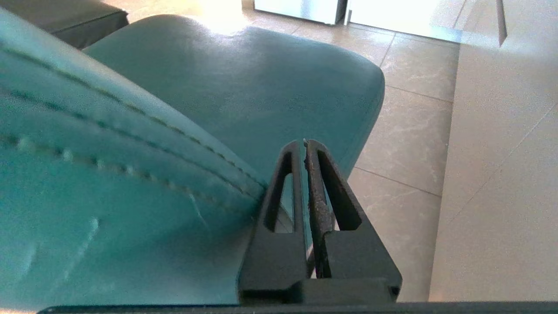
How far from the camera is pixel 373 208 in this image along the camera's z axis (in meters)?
0.952

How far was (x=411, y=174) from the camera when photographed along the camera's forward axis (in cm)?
102.8

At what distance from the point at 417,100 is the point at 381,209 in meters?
0.682

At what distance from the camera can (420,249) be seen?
84.5 cm

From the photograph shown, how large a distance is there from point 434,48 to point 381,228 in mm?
1341

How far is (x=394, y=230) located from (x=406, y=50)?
1243 millimetres

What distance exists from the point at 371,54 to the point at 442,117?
2.062 feet

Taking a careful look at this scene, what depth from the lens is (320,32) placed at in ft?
6.225

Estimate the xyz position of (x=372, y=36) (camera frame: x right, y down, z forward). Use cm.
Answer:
(58.6, -78.8, 181.0)

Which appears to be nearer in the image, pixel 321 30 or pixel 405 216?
pixel 405 216

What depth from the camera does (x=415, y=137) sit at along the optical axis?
1.168 metres

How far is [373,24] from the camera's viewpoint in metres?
1.881

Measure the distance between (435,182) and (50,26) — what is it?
1.167 meters

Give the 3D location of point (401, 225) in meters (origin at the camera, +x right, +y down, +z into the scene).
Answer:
(0.388, 0.220, 0.901)

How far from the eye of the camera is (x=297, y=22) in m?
2.019

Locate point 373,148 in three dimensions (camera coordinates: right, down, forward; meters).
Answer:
(0.369, -0.038, 1.126)

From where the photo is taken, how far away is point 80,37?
56.1 centimetres

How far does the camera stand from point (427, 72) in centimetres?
152.0

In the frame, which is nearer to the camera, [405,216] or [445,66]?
[405,216]

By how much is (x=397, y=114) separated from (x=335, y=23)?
3.332 ft
